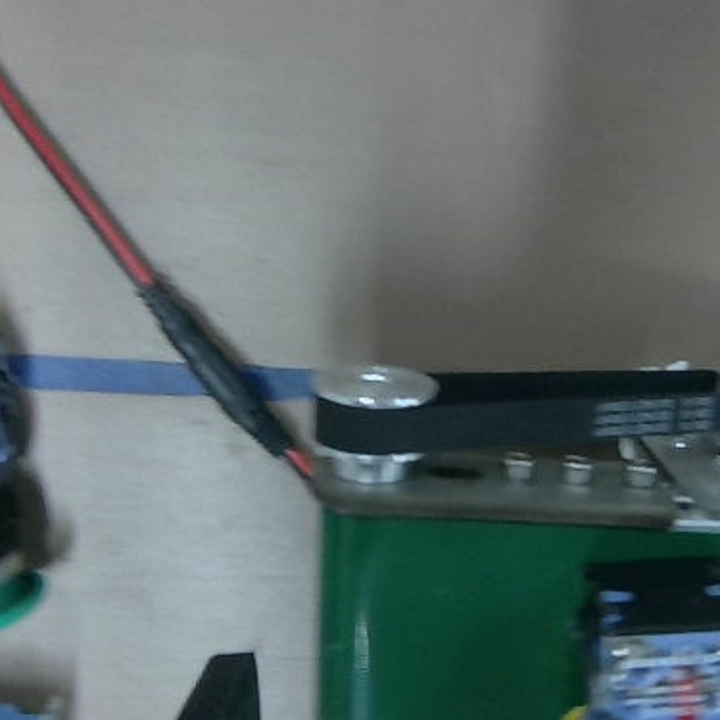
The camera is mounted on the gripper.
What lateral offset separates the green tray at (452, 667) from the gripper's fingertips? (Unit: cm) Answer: I'd say 1.3 centimeters to the left.
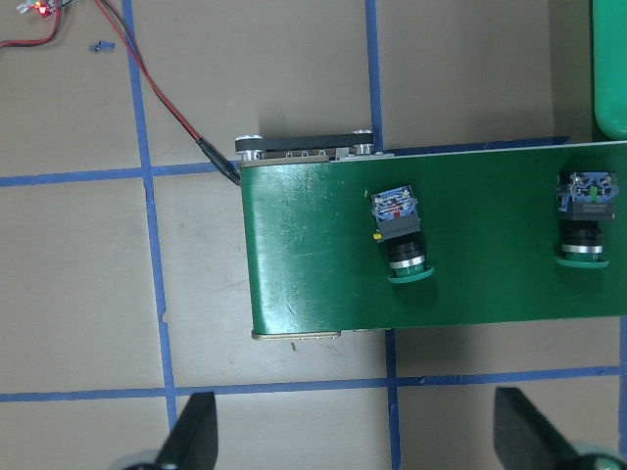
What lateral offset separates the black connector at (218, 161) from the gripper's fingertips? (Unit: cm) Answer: I'd say 11.3 centimeters to the left.
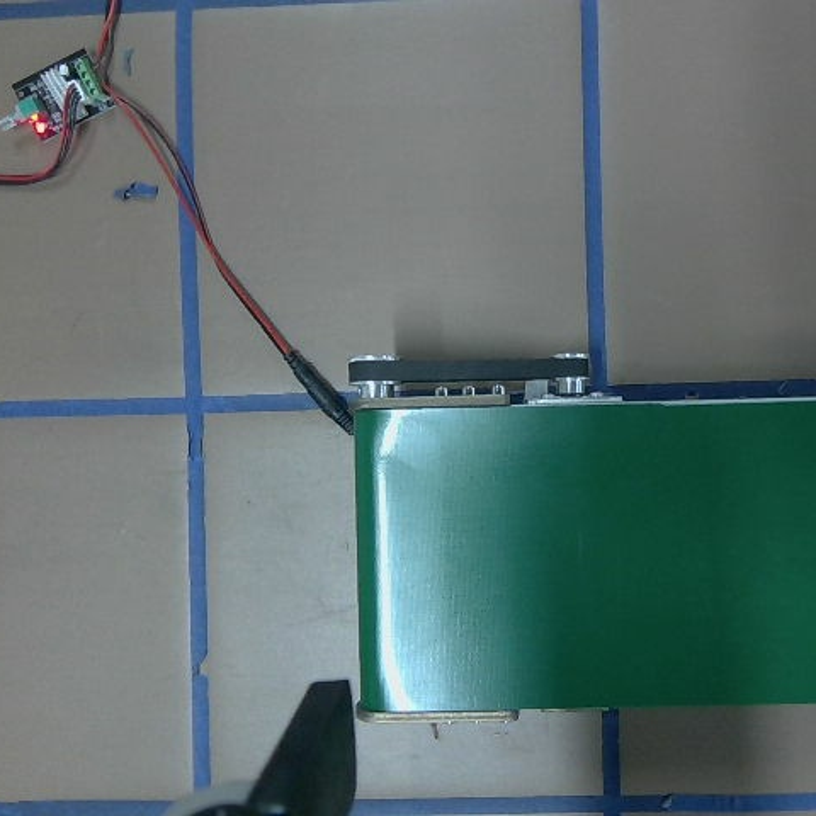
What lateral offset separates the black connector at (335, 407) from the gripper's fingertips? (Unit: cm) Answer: I'd say 12.6 centimeters to the left.
